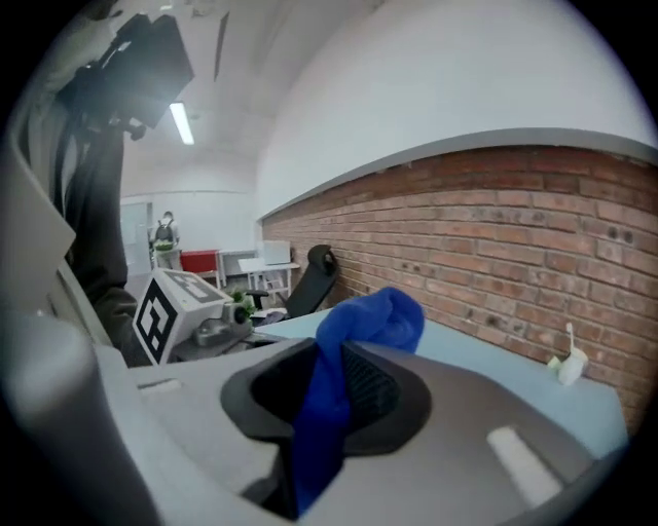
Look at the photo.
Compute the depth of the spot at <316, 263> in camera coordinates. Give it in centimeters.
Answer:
106.4 centimeters
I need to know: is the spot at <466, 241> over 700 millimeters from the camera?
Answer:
No
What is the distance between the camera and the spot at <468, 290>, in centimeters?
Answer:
45.5 centimeters
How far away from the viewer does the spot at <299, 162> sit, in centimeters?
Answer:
121.6 centimeters
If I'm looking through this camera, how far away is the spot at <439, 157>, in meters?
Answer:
0.475 meters
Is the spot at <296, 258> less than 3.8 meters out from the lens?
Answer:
Yes
